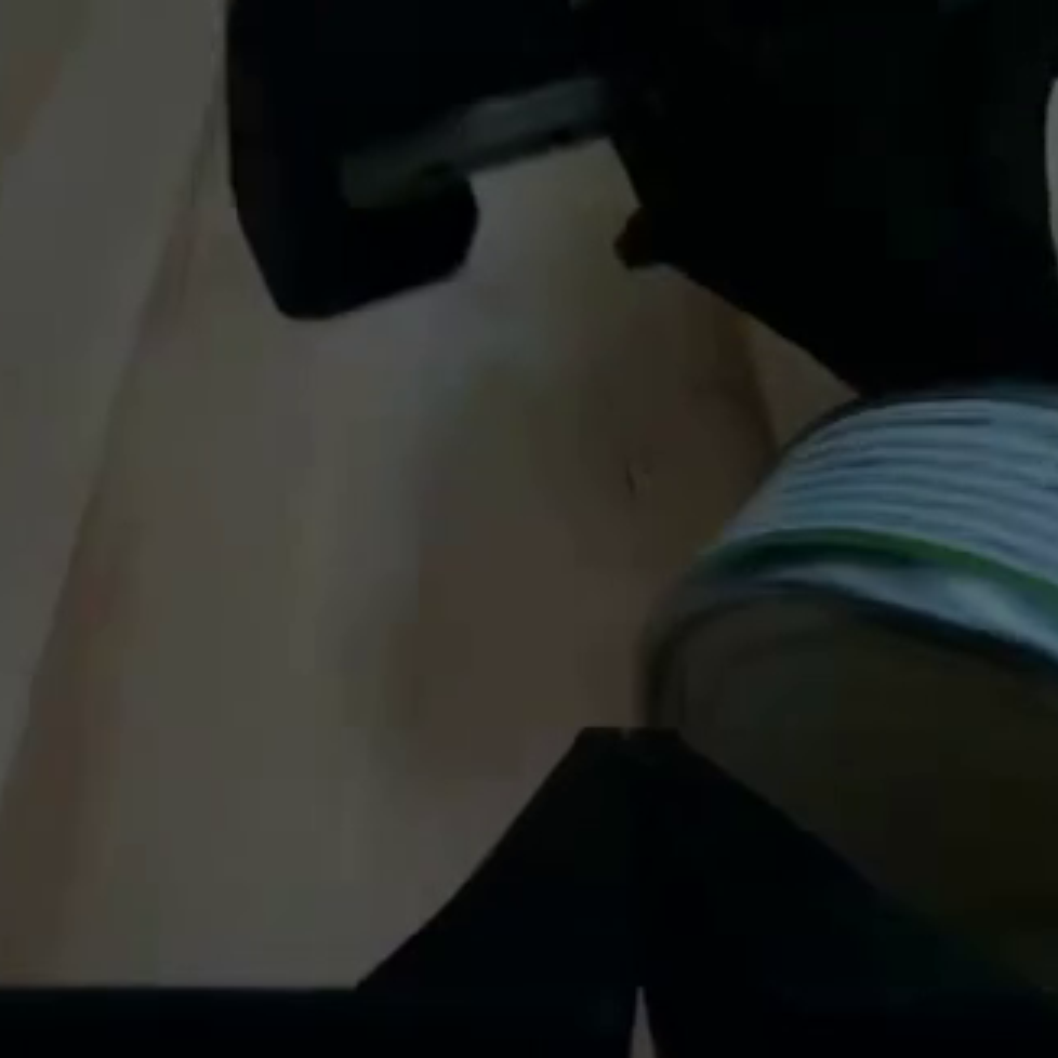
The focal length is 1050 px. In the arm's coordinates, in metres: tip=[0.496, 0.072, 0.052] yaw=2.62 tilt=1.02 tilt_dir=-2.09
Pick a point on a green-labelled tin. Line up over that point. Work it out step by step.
Green-labelled tin: pixel (1030, 644)
Where the gripper would land: (601, 964)
Error right in the picture ~ 0.033 m
Error up in the picture ~ 0.002 m
Picture right, in the arm's axes = (cos(yaw), sin(yaw)) = (cos(2.62), sin(2.62)) = (-0.867, 0.498)
Picture up, in the arm's axes = (-sin(yaw), cos(yaw)) = (-0.498, -0.867)
Move = error right * picture right + error up * picture up = 0.033 * (-0.867, 0.498) + 0.002 * (-0.498, -0.867) = (-0.030, 0.015) m
Target = tip + move = (0.496, 0.072) + (-0.030, 0.015) = (0.466, 0.087) m
Distance to move = sqrt((-0.030)**2 + 0.015**2) = 0.034 m
Lined up already (within 0.02 m)? 0.034 >= 0.02, so no
